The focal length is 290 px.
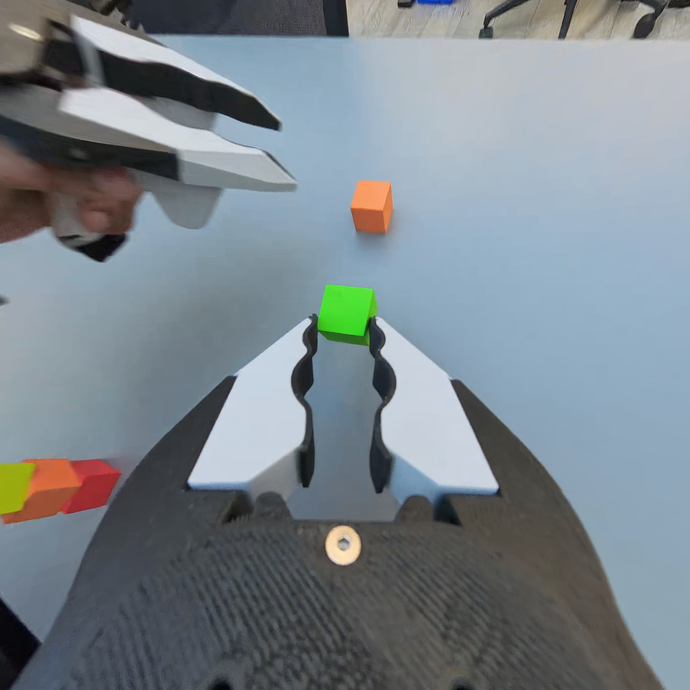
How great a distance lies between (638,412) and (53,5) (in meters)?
0.36

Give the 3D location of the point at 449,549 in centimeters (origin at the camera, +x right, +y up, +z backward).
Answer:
(1.8, -3.5, -4.9)

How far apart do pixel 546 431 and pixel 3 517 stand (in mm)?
316

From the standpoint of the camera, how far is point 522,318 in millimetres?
189

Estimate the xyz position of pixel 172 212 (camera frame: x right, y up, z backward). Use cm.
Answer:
(-10.1, 7.8, -16.9)

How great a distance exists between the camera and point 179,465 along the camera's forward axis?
0.219ft

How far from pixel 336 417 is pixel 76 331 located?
262 mm

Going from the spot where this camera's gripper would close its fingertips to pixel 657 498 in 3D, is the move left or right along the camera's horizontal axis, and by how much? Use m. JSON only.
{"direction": "right", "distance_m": 0.159}

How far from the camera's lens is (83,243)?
18.5 centimetres

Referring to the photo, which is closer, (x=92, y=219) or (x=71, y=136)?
(x=71, y=136)

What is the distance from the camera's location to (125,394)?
0.24 metres

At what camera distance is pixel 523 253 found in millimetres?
202

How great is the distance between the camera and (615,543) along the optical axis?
0.477ft

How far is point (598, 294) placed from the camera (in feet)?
0.60

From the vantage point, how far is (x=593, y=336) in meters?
0.18

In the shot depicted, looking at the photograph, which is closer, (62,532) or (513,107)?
(62,532)

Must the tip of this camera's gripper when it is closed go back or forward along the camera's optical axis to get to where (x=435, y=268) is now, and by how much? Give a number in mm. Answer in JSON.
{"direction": "forward", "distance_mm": 61}

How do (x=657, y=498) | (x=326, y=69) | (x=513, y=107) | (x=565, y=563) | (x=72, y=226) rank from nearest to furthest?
(x=565, y=563)
(x=657, y=498)
(x=72, y=226)
(x=513, y=107)
(x=326, y=69)

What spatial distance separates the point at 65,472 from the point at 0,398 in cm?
15.4

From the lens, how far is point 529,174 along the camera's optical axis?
0.22 meters

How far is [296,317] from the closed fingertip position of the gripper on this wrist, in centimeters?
8.3

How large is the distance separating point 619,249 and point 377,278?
158 millimetres

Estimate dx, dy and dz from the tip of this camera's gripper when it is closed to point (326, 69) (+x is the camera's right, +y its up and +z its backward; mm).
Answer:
(-20, 278, -155)

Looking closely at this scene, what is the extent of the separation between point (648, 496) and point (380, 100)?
35.8 cm

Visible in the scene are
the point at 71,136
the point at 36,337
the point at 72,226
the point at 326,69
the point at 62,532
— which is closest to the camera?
the point at 71,136

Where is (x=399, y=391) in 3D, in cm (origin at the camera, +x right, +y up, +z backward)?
(1.7, -1.4, -8.8)

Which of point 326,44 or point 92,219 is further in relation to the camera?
point 326,44
